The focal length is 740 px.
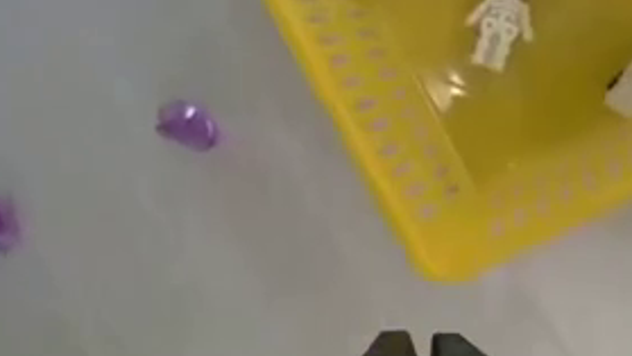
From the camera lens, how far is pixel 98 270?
0.981 ft

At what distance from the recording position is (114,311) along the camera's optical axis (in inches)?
11.77

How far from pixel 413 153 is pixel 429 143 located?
14mm

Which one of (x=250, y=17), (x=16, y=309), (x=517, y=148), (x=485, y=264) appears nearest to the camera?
(x=485, y=264)

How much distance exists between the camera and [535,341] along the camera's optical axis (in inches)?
9.55

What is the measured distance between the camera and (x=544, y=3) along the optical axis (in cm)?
22.3

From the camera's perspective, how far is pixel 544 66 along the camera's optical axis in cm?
22.6

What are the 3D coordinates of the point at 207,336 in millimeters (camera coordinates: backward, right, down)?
(-286, -42, 62)

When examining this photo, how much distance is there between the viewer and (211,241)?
0.280 metres

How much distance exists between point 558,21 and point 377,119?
0.213 ft

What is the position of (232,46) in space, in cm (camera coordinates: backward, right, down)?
(-26.6, -2.9, -4.5)

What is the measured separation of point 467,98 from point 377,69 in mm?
32

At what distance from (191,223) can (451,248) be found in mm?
118

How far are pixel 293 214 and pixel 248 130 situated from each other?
0.111ft

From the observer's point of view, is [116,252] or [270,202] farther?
[116,252]

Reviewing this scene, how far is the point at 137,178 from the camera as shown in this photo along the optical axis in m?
0.287

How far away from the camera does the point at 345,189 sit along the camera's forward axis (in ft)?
0.850

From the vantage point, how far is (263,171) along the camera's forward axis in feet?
0.881

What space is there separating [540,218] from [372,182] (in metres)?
0.045

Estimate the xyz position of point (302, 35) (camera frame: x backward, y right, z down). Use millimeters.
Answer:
(-198, -3, -37)

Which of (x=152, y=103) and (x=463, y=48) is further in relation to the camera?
(x=152, y=103)

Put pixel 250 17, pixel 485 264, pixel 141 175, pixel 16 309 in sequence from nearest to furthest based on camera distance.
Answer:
1. pixel 485 264
2. pixel 250 17
3. pixel 141 175
4. pixel 16 309
